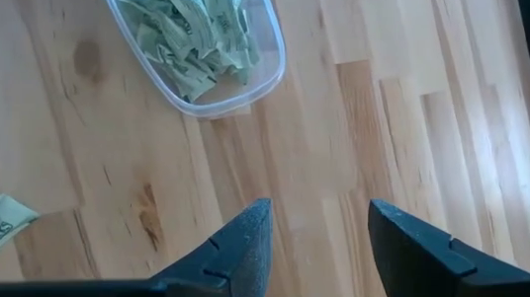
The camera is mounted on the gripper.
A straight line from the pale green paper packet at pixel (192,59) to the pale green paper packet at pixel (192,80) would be 0.015 m long.
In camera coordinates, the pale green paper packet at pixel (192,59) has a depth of 0.232 m.
